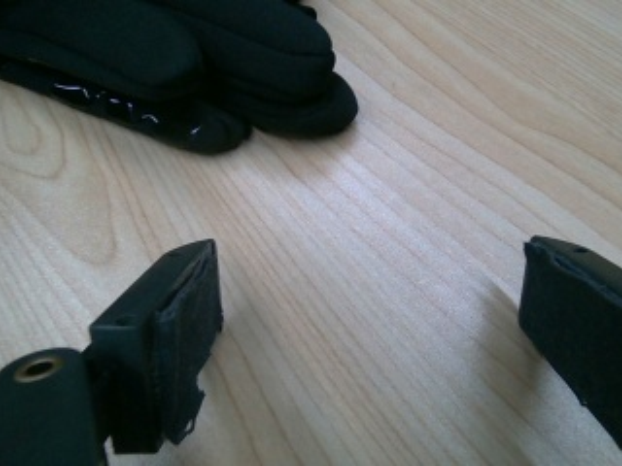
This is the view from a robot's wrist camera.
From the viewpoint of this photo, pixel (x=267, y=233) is 4.6 inches away.
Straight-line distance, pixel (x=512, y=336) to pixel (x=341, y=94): 3.3 inches.
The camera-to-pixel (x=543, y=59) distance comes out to 5.7 inches.
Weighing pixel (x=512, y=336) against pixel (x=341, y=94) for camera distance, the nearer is pixel (x=512, y=336).
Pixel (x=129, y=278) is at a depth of 4.4 inches.
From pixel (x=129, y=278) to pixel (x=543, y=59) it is 6.0 inches.
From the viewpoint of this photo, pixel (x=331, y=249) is 4.5 inches away.
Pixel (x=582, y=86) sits 5.5 inches from the camera.
